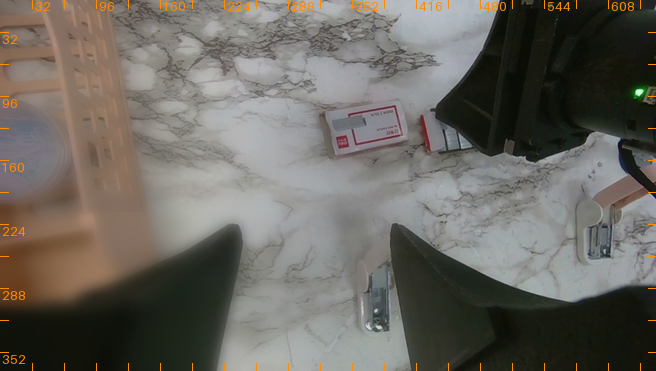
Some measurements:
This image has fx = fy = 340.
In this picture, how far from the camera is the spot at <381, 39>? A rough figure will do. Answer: 302 millimeters
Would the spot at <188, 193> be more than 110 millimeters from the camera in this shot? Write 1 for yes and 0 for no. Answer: 1
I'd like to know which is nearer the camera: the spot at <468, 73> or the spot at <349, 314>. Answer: the spot at <468, 73>
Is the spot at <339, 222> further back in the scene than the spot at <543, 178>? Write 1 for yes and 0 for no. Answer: 0
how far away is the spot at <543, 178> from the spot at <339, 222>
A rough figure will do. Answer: 215 millimeters
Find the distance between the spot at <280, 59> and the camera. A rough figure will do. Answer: 280 millimeters
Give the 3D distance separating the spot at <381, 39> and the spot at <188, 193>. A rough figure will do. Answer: 214 millimeters
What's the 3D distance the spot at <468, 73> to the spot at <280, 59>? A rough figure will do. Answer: 149 millimeters
